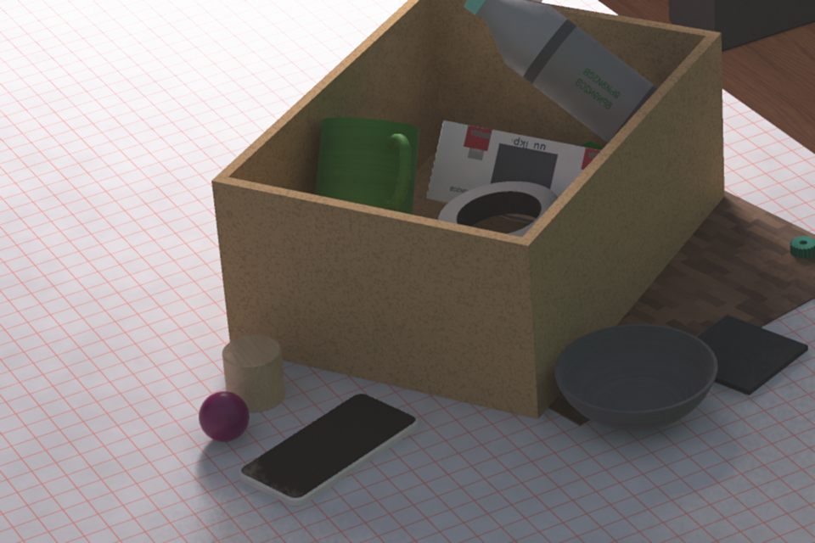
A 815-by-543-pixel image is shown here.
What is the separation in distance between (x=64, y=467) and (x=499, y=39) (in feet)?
1.830

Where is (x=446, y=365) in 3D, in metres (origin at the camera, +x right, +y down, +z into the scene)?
(0.033, 0.079, 2.797)

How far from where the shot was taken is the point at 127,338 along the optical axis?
2.936m

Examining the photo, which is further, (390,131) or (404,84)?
(404,84)

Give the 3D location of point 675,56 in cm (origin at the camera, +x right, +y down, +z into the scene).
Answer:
(24.4, -19.6, 301.0)

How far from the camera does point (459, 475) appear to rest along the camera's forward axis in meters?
2.719

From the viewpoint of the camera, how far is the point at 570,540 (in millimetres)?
2631

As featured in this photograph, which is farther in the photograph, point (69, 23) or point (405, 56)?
point (69, 23)

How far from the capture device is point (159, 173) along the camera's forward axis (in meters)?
3.189

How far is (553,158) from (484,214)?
0.080 meters

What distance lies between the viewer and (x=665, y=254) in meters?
2.967

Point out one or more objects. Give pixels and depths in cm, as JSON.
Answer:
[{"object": "bottle", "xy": [565, 64], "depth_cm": 293.9}, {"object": "gear", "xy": [802, 247], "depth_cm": 296.7}]

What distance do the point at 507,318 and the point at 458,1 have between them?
462mm

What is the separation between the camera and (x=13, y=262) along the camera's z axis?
10.051ft

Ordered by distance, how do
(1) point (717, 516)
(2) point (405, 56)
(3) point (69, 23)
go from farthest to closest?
(3) point (69, 23)
(2) point (405, 56)
(1) point (717, 516)

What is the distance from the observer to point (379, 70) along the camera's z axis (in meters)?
3.039

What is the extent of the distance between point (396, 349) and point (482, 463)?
0.469 feet

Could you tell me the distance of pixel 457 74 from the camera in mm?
3139
